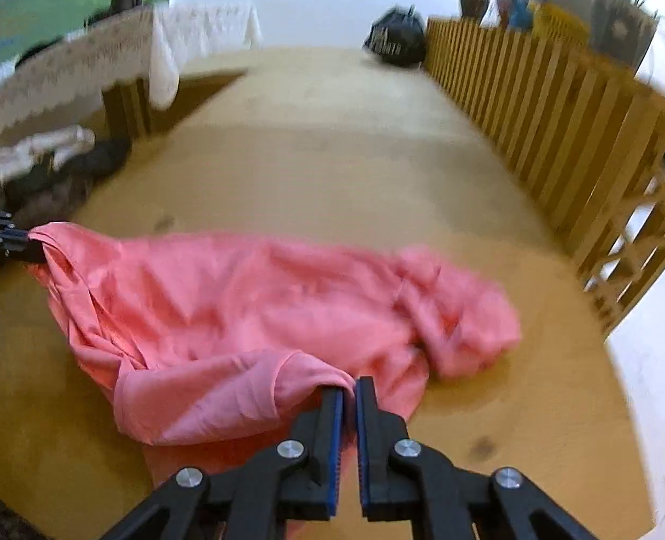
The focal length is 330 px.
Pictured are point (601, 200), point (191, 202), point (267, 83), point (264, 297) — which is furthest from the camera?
point (267, 83)

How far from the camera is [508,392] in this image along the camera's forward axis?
0.221 metres

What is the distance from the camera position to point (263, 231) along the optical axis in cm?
36.1

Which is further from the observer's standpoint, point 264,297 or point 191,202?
point 191,202

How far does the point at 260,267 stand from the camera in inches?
9.04

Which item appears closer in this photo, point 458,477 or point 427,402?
point 458,477

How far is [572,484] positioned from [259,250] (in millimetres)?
304

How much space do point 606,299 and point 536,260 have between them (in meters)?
0.101

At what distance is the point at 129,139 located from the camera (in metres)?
0.512

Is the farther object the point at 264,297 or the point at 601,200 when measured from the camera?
the point at 601,200

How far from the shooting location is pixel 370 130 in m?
0.583

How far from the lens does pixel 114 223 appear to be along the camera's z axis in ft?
1.247

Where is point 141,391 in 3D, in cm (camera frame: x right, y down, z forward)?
(-9.2, 5.6, 13.0)

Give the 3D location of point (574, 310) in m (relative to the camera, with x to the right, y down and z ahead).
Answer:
(0.260, 0.039, 0.282)

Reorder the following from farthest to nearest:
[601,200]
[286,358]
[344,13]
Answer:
[344,13] → [601,200] → [286,358]

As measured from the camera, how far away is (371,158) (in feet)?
1.618

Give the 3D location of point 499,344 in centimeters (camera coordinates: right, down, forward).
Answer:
(11.8, 5.1, 20.7)

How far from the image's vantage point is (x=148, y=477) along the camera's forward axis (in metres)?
0.166

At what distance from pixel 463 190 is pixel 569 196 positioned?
155 millimetres

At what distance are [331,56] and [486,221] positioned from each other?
134.5 cm

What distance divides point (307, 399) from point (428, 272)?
162mm

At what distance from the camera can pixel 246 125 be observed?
60.3 centimetres
